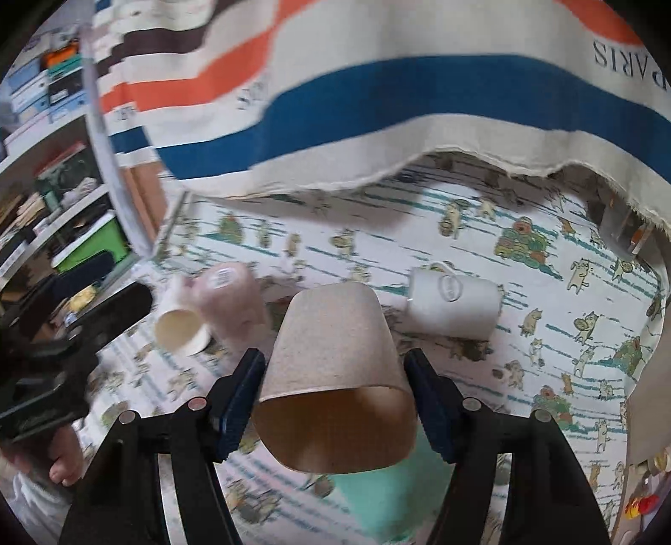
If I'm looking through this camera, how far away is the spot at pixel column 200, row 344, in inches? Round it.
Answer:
Close to 12 inches.
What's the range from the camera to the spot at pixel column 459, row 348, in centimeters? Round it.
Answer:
I'd estimate 29 centimeters.
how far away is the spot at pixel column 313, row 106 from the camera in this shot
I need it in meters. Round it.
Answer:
About 0.20 meters.
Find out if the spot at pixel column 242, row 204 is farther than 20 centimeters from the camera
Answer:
yes
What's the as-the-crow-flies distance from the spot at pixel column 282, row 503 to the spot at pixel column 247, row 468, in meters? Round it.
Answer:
That's roughly 0.05 meters.
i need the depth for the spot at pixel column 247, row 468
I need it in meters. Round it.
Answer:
0.20 meters.
